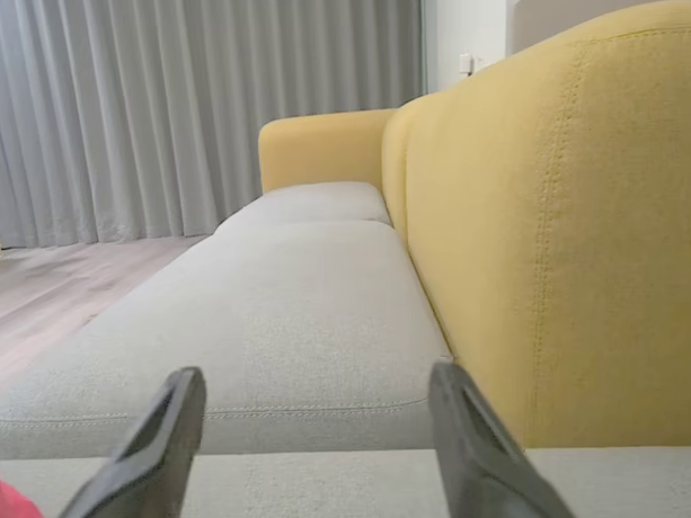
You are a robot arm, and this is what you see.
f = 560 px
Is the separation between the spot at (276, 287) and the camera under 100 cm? Yes
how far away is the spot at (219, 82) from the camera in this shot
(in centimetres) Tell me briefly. Roughly 363.7 cm.
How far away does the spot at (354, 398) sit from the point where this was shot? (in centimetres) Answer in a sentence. The camera is 55.4 cm from the spot at (354, 398).
